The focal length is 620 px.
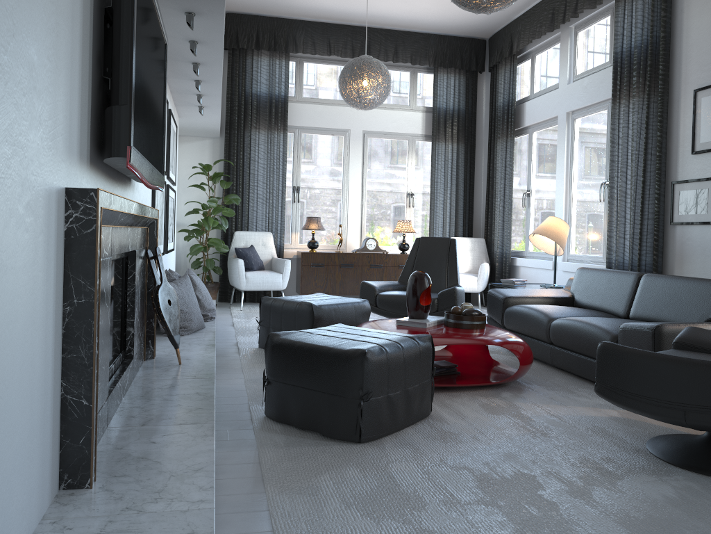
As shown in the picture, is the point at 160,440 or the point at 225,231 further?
the point at 225,231

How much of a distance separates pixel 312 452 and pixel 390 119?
576 centimetres

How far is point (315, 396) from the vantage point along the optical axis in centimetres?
249

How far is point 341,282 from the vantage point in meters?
6.95

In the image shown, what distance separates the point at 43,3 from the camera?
4.32 feet

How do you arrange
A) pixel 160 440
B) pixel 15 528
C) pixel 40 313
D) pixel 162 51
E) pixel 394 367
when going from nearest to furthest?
1. pixel 15 528
2. pixel 40 313
3. pixel 160 440
4. pixel 394 367
5. pixel 162 51

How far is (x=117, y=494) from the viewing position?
60.8 inches

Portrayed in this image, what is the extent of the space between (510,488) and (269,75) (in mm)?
5934

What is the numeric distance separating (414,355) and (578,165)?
4.02 m

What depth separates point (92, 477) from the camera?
1.57 m

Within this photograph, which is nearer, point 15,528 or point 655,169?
point 15,528

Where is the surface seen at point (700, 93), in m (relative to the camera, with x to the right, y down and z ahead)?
(2.46, -1.06, 4.38)

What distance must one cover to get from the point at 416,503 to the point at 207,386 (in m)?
1.13

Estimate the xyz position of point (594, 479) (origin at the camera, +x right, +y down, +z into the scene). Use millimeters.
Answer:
(813, 807, 2097)

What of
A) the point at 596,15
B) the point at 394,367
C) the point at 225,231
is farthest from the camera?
the point at 225,231

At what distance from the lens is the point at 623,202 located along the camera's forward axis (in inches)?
198

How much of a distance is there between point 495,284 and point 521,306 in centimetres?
127

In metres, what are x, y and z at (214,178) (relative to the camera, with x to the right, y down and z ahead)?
(-1.48, -0.67, 6.48)

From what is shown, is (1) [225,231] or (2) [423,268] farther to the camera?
(1) [225,231]

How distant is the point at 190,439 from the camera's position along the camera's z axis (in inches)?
77.4

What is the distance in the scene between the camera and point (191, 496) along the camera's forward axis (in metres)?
1.54

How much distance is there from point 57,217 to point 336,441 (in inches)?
56.3

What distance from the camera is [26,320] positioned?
1255mm
